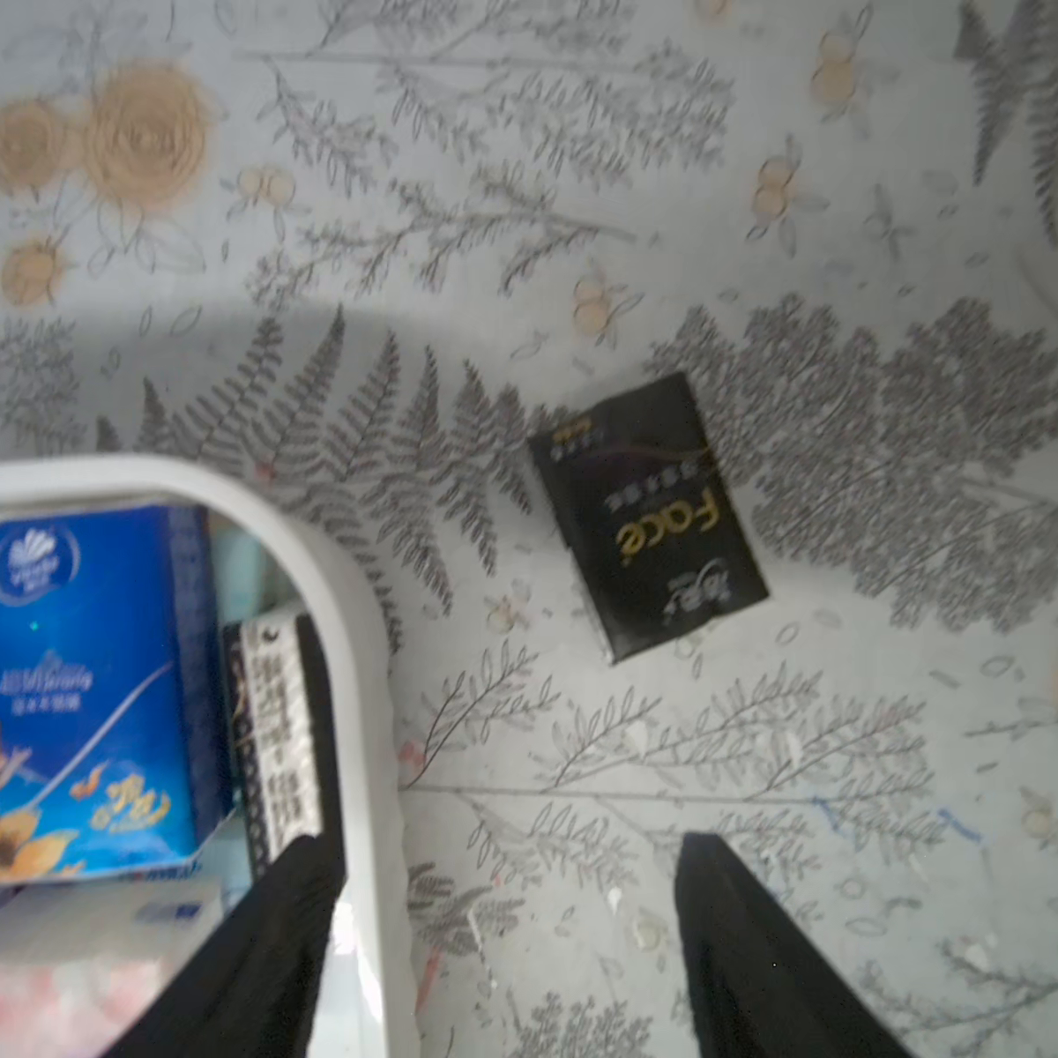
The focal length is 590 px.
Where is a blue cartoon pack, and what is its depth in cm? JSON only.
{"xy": [81, 644], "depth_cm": 12.6}
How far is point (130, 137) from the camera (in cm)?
18.8
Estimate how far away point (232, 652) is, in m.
0.135
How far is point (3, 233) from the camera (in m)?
0.192
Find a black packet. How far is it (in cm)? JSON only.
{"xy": [628, 468], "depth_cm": 15.6}
